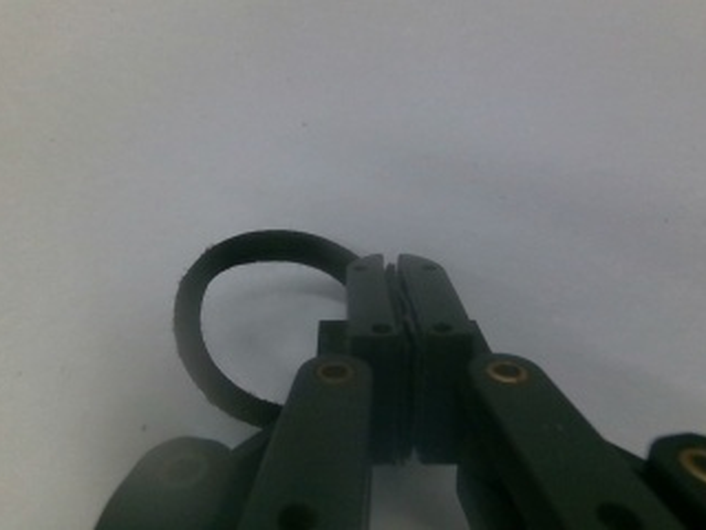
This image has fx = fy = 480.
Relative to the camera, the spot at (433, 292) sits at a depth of 0.09 m.
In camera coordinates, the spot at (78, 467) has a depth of 0.10 m.
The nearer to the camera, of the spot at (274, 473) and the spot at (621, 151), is the spot at (274, 473).
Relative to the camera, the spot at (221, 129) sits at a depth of 0.15 m.
